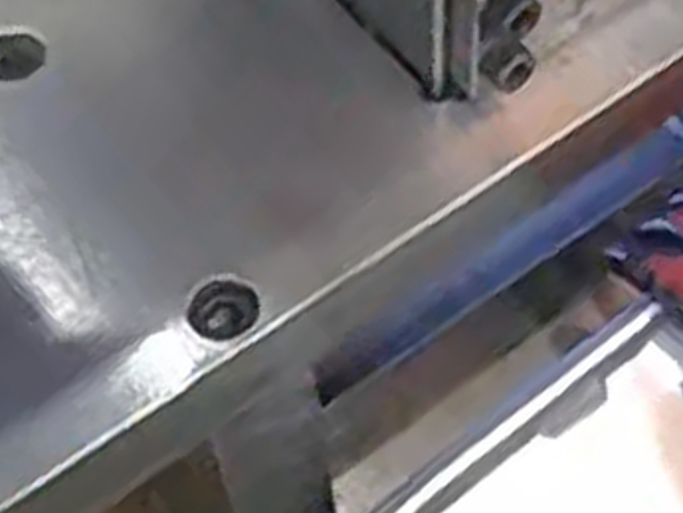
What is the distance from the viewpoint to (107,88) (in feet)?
1.751

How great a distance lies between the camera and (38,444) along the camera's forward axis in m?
0.550

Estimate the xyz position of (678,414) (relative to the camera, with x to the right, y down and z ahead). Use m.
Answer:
(0.136, 0.064, 0.569)

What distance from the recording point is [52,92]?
20.98 inches

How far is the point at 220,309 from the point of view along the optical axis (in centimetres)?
43.7

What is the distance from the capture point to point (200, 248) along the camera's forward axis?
1.811 ft

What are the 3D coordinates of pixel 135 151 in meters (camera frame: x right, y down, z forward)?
(-0.076, -0.039, 0.542)

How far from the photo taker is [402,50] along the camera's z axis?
0.472 m

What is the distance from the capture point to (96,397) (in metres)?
0.554

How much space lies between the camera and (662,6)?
0.489 metres

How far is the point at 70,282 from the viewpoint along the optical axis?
549mm
